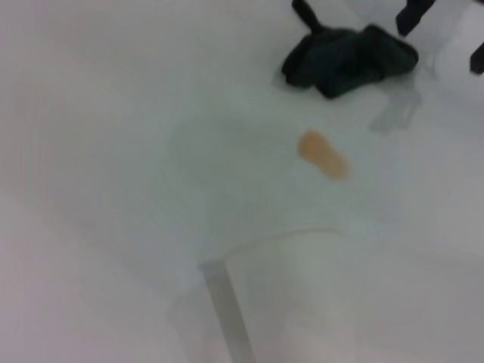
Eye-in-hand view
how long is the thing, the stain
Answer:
~0.048 meters.
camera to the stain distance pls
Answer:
~0.371 meters.
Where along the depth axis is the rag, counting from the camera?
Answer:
~0.403 meters.
